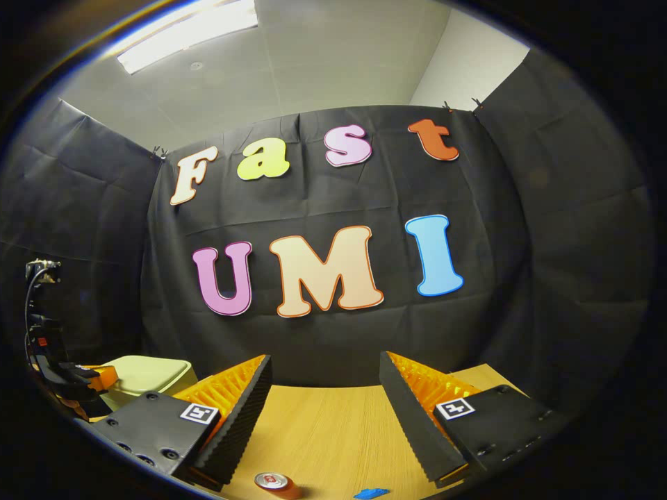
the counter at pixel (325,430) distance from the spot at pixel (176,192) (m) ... 1.161
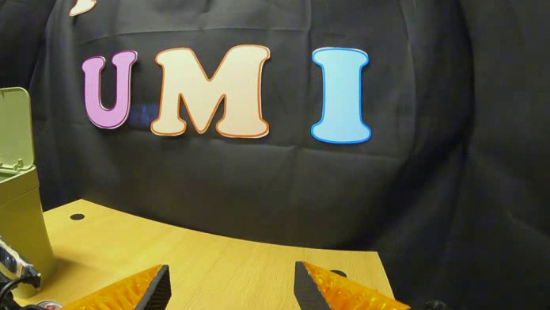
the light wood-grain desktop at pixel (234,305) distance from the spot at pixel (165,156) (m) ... 0.525
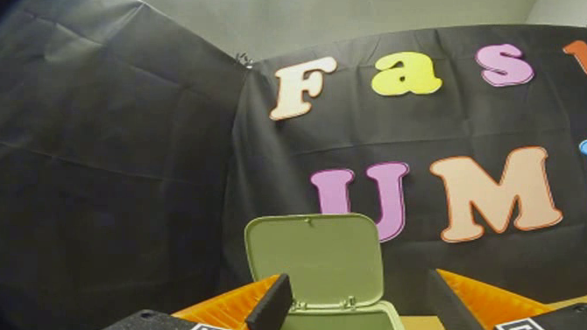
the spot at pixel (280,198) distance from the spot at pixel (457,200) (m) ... 0.561
